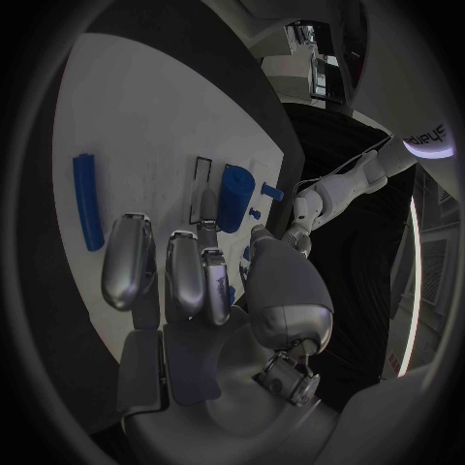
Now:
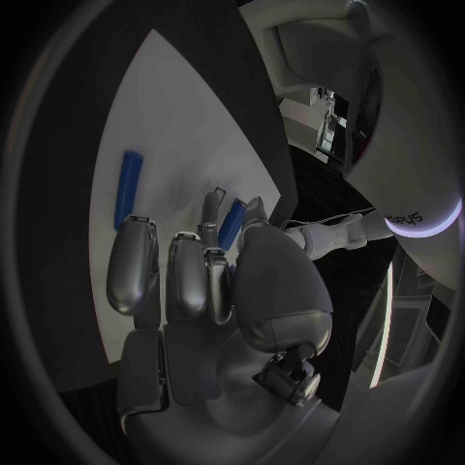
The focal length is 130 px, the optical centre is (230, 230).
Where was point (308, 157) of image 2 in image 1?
[305, 108]
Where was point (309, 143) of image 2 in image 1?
[302, 94]
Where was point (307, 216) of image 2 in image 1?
[318, 171]
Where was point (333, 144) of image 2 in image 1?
[327, 87]
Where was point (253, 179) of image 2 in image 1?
[243, 144]
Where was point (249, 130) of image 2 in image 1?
[219, 88]
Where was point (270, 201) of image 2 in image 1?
[273, 163]
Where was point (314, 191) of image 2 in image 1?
[319, 141]
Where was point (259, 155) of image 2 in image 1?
[242, 114]
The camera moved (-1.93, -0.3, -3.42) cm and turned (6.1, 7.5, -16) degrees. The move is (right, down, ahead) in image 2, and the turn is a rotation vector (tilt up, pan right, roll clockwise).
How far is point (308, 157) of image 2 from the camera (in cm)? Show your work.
Same point in image 1: (305, 108)
Lens distortion: too large to triangulate
Depth by eye: about 133.0 cm
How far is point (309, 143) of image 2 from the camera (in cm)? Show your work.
Same point in image 1: (302, 94)
Lens distortion: too large to triangulate
Depth by eye: about 124.3 cm
